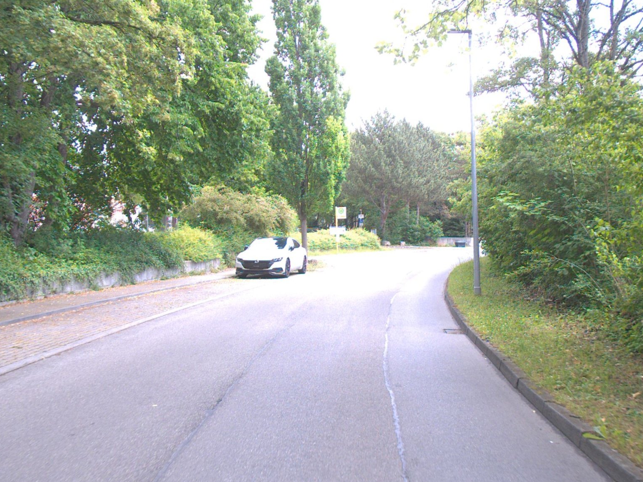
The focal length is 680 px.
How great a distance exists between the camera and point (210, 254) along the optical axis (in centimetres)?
2581

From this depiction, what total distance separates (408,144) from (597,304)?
62756 millimetres

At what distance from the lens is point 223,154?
2079 cm

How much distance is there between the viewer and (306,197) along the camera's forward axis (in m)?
30.5

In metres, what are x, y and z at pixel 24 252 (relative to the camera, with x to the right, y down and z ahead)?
(-7.70, 0.29, 17.63)

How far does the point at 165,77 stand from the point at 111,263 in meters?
8.36

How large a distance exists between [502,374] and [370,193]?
2536 inches

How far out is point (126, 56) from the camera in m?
10.2

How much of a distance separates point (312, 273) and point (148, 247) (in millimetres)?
8123

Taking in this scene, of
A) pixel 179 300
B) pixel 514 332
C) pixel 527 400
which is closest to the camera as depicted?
pixel 527 400

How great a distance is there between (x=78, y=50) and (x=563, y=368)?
7.50m

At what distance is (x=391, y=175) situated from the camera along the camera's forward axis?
70530 mm

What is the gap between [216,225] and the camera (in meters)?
30.6

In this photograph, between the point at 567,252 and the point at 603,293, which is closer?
the point at 603,293

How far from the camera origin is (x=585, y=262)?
11291 millimetres

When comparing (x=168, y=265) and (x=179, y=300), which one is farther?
(x=168, y=265)

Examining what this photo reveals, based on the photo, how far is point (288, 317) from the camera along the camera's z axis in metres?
12.8

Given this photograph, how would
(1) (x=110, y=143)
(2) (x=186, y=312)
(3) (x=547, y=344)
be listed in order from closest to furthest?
(3) (x=547, y=344) < (2) (x=186, y=312) < (1) (x=110, y=143)

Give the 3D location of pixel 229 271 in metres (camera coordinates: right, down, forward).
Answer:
(-3.77, 1.18, 27.84)

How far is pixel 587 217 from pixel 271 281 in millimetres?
11736

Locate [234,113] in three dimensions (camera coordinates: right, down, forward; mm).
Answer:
(-2555, -3591, 19955)

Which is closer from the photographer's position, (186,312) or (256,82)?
(186,312)

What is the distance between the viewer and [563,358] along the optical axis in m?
7.48
